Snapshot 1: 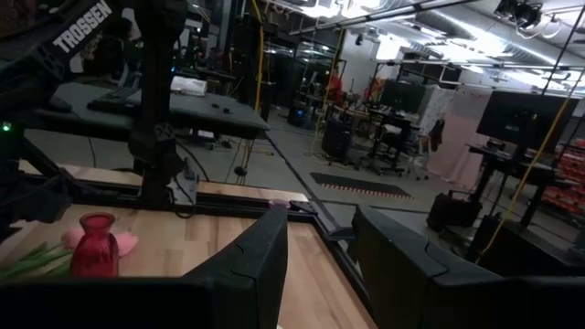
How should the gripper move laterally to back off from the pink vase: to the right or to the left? right
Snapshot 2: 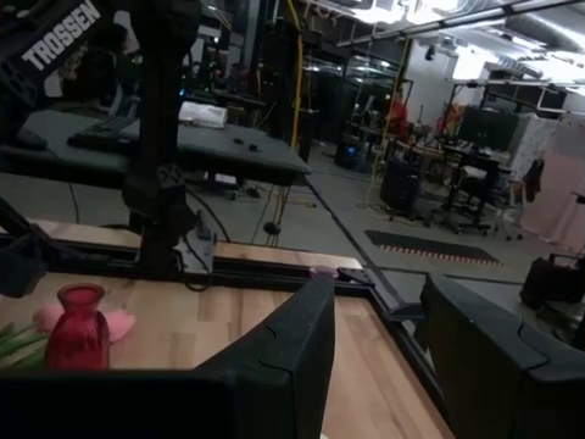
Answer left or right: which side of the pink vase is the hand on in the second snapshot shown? right
